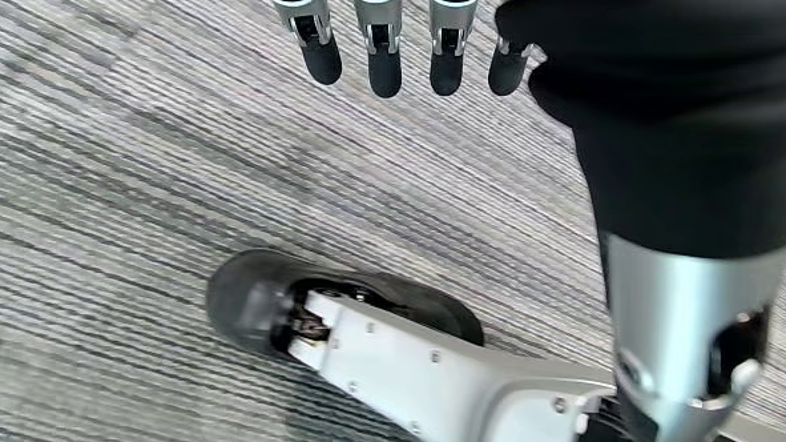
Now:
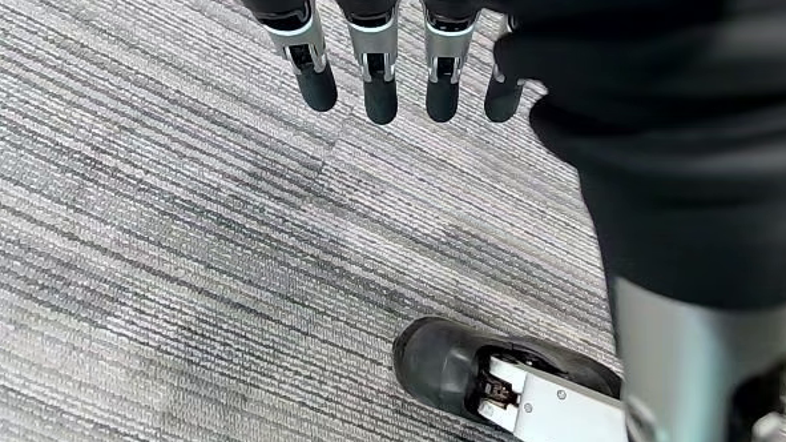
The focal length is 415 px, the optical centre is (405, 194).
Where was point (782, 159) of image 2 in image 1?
moved
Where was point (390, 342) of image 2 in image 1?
[204, 278]
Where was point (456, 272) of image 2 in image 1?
[297, 200]
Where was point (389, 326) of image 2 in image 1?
[203, 260]
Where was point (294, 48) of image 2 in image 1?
moved
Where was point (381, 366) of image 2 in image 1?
[189, 305]
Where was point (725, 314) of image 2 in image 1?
on the gripper
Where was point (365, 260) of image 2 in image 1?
[173, 182]
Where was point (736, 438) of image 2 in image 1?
on the gripper
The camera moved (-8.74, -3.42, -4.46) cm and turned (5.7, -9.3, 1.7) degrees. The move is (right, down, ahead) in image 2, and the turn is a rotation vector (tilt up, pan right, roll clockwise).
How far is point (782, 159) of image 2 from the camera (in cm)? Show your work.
Match in image 1: it moved, so can't triangulate
Depth by eye ≈ 5.1 cm
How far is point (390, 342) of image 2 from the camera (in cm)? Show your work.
Match in image 1: (204, 278)
Lens distortion: small
With the camera's turn undone = (204, 278) rotated by (-5.7, 9.3, -1.7) degrees = (281, 320)
Shift in x = 281 − 390 = -109 px
Pixels from centre = 281 − 405 = -124 px
Depth = (focal length × move right − pixels from centre × move ahead) / shift = (415 × (-8.74) − (-124) × (-4.46)) / (-109) = (-3627.1 − 553.04) / (-109) = -4180.14 / (-109) = 38.3 cm
